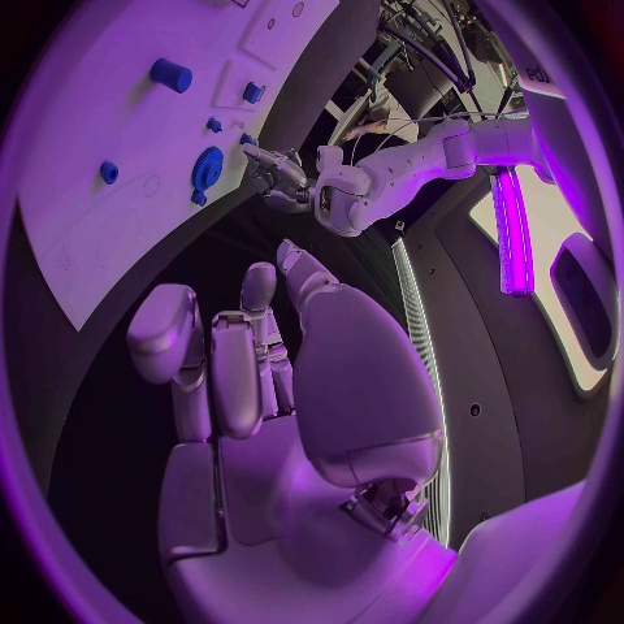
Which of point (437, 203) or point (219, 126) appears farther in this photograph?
point (437, 203)

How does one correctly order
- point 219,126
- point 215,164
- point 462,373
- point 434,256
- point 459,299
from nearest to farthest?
point 219,126, point 215,164, point 462,373, point 459,299, point 434,256

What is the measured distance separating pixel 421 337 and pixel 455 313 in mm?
403

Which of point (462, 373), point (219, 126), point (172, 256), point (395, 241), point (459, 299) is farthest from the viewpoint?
point (395, 241)

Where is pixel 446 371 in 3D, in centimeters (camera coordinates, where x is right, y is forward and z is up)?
(122.2, 121.8, -41.3)

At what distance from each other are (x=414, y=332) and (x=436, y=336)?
0.282 meters

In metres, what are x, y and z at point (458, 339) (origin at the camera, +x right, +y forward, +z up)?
(1.360, 1.225, -0.199)

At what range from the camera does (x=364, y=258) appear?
185.5cm

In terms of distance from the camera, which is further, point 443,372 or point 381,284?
point 381,284

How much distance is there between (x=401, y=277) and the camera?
234.9 cm

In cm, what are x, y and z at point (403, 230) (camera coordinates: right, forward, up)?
(165.7, 262.2, 111.9)

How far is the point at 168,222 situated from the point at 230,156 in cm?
15.1

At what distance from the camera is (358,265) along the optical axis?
1.670 meters

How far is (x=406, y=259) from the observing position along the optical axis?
2.380 m

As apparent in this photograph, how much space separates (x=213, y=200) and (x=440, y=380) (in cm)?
178.1

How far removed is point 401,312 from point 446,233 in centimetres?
110.5

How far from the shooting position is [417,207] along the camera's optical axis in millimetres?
2365

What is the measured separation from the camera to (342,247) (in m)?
1.605

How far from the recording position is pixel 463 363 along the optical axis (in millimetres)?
1101

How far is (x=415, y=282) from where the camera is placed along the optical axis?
2025 mm

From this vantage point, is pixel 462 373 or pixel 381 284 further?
pixel 381 284

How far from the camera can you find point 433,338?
4.845 feet

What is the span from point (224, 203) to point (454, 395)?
1.740 m
